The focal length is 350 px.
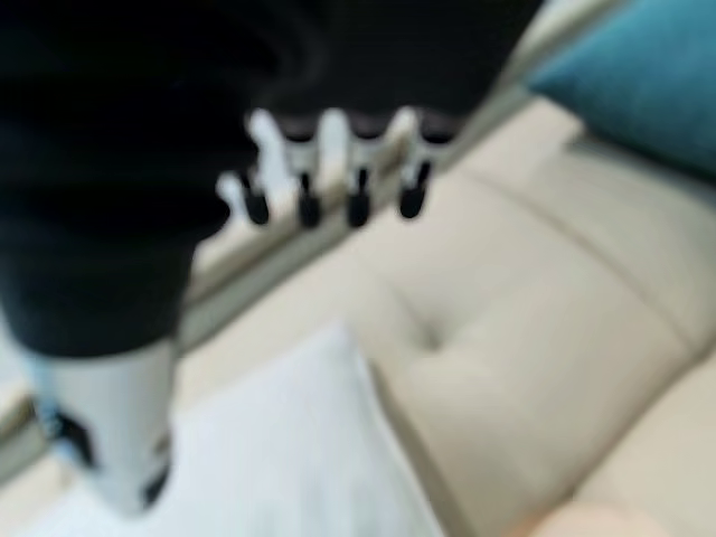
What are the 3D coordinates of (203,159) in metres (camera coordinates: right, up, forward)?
(-0.025, 0.023, 0.064)

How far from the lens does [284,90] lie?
7.2 centimetres

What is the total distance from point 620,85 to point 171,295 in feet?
1.924

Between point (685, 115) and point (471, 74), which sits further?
point (685, 115)

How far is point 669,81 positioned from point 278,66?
0.548 metres

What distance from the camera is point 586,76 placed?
1.550ft

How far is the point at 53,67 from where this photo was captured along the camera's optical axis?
1.86 inches

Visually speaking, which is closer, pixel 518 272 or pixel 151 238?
pixel 151 238

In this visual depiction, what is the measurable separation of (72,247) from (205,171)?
0.026 meters

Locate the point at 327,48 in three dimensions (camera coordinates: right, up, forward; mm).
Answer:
(-3, 45, 67)

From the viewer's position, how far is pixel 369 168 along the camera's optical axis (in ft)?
0.530

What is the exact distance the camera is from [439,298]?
0.457 metres

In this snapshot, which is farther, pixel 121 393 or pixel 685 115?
pixel 685 115

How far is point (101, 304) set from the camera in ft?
0.240

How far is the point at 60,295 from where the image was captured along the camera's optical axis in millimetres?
69

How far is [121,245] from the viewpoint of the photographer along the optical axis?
0.064 m
